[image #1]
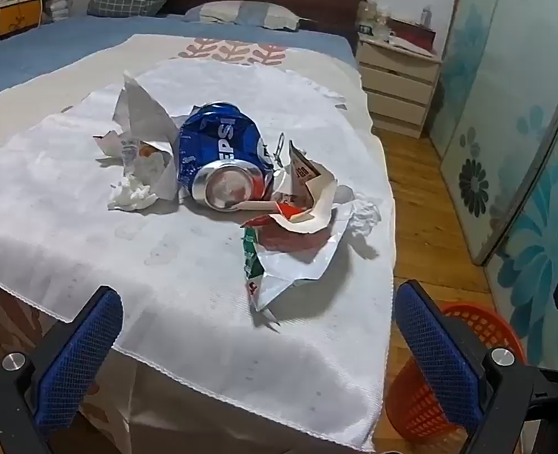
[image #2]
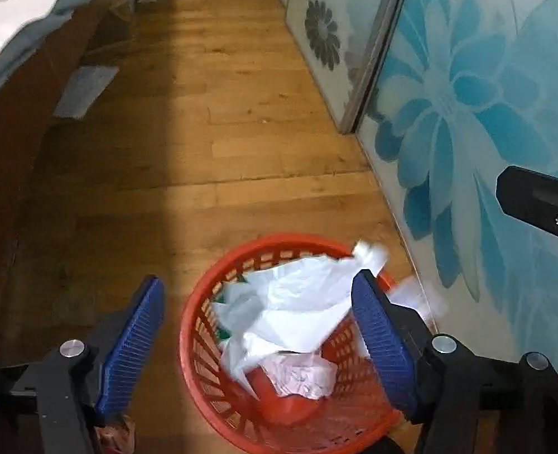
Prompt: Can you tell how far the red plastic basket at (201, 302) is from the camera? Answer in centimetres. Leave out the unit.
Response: 35.9

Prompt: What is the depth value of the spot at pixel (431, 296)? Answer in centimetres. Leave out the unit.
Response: 63.9

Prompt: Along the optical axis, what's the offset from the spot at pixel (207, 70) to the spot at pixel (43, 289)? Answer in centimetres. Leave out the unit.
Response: -42.1

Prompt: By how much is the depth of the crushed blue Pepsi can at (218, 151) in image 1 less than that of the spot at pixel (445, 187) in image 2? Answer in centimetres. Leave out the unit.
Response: 24.7

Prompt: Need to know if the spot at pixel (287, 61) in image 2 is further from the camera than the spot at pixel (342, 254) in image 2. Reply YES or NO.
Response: YES.

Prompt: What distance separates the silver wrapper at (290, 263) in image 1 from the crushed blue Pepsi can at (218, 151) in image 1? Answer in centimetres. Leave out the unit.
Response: 13.5

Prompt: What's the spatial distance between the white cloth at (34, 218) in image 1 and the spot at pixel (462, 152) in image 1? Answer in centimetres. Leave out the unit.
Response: 157.4

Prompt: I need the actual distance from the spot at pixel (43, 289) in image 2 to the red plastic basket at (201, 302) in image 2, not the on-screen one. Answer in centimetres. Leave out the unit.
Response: 42.5

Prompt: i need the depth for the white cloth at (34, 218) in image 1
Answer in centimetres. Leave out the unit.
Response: 25.0

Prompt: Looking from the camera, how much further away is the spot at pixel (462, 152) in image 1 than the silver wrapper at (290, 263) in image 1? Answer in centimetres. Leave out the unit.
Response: 112.3

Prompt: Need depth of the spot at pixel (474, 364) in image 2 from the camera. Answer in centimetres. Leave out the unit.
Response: 6.8

